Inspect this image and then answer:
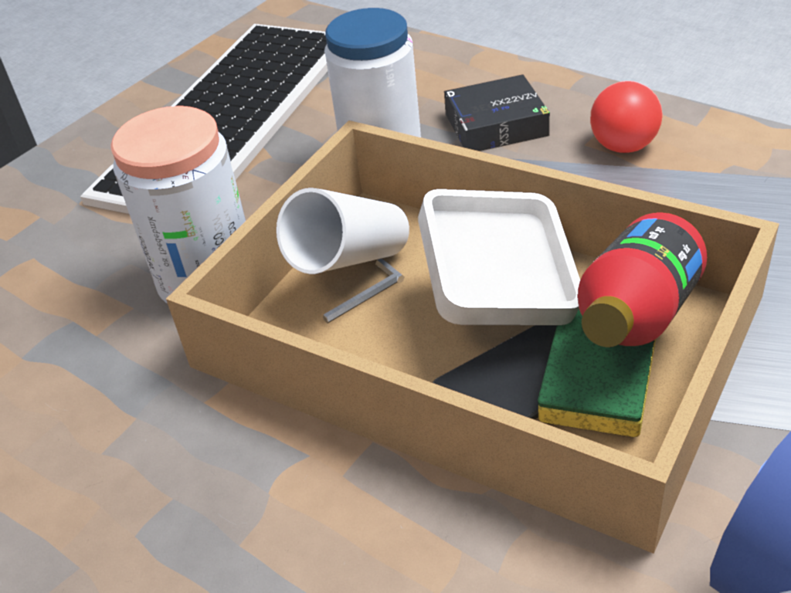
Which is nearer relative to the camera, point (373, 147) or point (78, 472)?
point (78, 472)

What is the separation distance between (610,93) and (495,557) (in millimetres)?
467

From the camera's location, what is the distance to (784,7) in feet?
8.861

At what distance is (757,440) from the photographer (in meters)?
0.659

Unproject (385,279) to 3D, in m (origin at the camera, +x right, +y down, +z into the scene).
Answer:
(-0.008, -0.015, 0.802)

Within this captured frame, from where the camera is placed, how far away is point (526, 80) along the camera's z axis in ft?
3.208

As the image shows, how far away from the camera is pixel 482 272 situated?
719 mm

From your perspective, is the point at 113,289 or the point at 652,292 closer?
the point at 652,292

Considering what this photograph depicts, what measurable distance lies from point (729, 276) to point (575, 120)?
28.3cm

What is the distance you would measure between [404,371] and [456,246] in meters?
0.104

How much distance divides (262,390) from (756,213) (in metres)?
0.455

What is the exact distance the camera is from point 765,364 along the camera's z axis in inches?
27.85

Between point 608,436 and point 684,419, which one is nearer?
point 684,419

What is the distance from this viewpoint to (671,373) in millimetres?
706

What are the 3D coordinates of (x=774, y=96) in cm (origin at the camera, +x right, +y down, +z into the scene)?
(94.7, -50.1, 237.9)

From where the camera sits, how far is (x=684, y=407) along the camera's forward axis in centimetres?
59.1

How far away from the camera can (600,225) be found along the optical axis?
783 millimetres
